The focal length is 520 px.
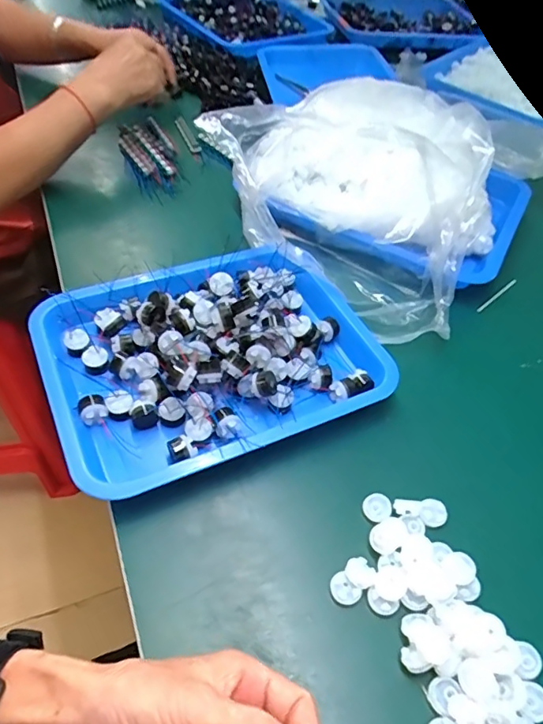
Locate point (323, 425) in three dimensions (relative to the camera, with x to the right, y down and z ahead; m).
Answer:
(0.045, 0.054, 0.438)

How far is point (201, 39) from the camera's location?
103.7 centimetres

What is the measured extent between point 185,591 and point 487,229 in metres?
0.516

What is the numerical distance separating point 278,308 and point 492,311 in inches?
9.42

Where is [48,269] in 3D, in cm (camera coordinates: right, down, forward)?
(-34.4, -14.3, 79.6)

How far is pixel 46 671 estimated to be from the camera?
269 millimetres

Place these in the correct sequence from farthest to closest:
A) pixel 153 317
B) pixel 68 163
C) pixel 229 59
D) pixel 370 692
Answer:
pixel 229 59 → pixel 68 163 → pixel 153 317 → pixel 370 692

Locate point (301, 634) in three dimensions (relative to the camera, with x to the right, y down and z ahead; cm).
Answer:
(2.0, 18.1, 34.2)

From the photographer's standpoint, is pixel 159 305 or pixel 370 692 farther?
pixel 159 305

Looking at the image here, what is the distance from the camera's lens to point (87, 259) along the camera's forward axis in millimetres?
664

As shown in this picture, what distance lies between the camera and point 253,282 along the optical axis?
536 mm

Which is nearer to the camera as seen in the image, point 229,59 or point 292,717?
point 292,717

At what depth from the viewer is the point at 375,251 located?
0.561m

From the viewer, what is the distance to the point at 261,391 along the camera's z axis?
437 mm

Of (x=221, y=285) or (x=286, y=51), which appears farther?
(x=286, y=51)

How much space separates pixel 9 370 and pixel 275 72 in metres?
0.739

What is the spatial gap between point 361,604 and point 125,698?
16.9cm

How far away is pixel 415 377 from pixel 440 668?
0.250 m

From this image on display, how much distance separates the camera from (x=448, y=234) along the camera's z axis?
54.5 cm

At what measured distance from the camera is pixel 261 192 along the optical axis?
0.609 meters

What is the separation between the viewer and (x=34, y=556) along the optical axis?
111.2 cm

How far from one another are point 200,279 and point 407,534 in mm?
315

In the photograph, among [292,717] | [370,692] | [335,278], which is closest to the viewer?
[292,717]
